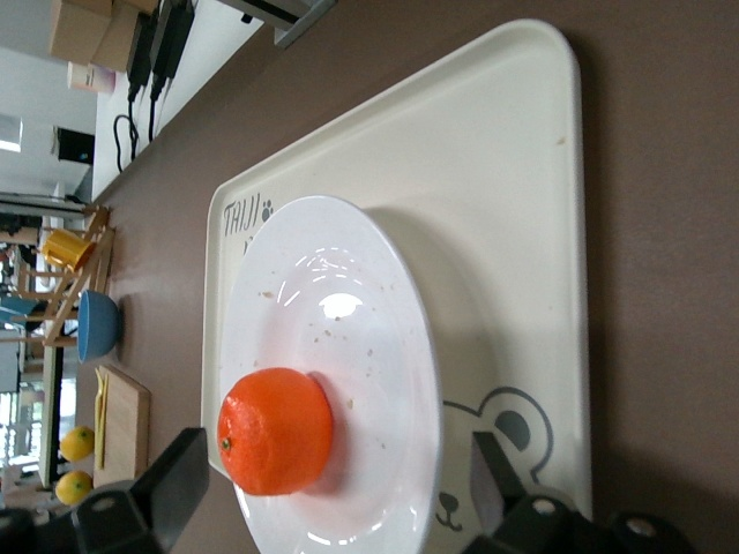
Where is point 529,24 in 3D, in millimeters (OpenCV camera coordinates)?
(66, -107, 186)

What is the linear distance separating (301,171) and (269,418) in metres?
0.183

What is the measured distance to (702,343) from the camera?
143 mm

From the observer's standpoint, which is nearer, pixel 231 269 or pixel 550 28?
pixel 550 28

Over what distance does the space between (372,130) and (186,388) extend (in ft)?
1.310

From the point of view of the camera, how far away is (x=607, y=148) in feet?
0.555

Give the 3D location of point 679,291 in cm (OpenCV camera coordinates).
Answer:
(10.3, 0.4, 14.8)

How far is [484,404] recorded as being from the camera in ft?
0.662

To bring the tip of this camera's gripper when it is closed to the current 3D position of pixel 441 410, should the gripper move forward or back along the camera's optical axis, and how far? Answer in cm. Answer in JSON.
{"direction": "forward", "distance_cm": 2.3}

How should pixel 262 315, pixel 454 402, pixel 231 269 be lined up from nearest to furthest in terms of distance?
pixel 454 402, pixel 262 315, pixel 231 269

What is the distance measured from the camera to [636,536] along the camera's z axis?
0.093m

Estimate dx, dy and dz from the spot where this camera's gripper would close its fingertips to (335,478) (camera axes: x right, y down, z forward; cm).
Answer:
(-1.2, 6.5, 11.4)

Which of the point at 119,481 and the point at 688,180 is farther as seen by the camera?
the point at 119,481

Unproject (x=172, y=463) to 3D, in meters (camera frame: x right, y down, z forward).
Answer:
(-0.056, 0.052, 0.125)

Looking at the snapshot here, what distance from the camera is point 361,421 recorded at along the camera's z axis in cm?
26.7

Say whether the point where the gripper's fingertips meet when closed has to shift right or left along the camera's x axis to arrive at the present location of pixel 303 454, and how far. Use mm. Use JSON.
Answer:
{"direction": "left", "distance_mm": 28}

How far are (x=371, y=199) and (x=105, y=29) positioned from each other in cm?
78.4

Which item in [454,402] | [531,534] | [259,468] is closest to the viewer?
[531,534]

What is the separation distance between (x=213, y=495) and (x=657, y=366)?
43.6cm

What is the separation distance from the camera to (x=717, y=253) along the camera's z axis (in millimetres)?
141

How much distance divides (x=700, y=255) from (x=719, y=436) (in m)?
0.057

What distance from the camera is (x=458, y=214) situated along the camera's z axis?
22.0 centimetres

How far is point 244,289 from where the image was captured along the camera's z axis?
34.3 cm

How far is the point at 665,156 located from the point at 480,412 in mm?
126

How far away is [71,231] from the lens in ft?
3.082

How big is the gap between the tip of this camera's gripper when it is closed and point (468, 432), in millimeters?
72

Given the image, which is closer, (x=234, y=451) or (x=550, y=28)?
(x=550, y=28)
